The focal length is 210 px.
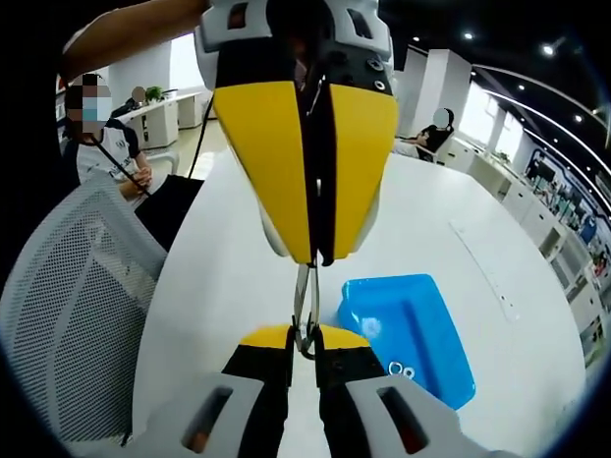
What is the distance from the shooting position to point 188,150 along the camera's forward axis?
2.46 meters

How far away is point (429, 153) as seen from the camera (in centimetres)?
186.6

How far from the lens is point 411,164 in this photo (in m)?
0.71

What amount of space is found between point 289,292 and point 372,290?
100 millimetres

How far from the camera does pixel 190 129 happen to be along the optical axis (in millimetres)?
3347

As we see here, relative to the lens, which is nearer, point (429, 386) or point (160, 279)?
point (429, 386)

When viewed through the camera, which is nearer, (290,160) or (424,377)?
(290,160)

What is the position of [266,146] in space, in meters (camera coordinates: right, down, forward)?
(-0.009, -0.019, 0.044)

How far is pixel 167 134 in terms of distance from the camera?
2.53 m

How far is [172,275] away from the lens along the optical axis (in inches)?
9.18

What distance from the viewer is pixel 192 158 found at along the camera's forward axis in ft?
7.39

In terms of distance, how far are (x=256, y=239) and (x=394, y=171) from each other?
0.51 m

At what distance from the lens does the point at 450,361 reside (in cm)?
15.2

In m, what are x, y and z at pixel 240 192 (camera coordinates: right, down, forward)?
(-0.132, -0.075, 0.404)

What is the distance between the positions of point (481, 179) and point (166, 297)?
3480 millimetres

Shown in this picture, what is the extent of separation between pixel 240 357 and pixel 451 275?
0.37 meters
